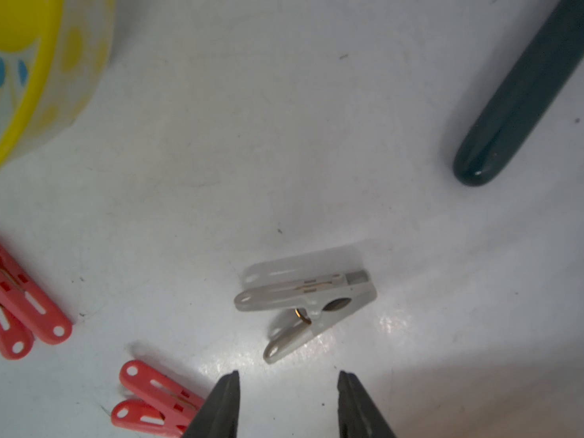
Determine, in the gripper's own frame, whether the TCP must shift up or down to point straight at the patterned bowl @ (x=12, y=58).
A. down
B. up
B. up
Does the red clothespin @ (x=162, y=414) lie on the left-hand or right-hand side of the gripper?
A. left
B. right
A. left
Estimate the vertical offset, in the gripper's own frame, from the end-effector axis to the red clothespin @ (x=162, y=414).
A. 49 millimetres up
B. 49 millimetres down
B. 49 millimetres down
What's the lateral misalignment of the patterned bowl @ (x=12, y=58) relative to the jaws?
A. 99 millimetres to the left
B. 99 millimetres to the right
A. 99 millimetres to the left
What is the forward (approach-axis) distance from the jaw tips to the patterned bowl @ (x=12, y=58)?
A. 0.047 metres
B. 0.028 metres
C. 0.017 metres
A. 0.047 metres
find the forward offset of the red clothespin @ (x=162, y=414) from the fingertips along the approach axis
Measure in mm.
21 millimetres
